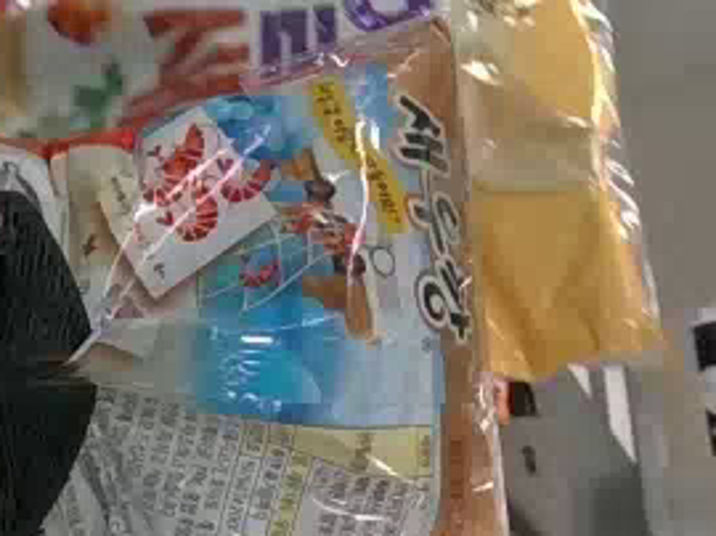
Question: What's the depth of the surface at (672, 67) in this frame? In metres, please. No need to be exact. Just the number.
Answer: 1.89

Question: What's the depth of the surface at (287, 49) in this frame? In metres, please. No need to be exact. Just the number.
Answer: 0.31

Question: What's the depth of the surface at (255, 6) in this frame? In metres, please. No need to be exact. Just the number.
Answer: 0.33

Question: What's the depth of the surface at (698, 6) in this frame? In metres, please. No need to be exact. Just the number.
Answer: 1.89

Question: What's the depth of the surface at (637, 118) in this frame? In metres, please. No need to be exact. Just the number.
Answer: 1.99

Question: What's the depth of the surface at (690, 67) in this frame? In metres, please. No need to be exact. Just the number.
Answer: 1.88

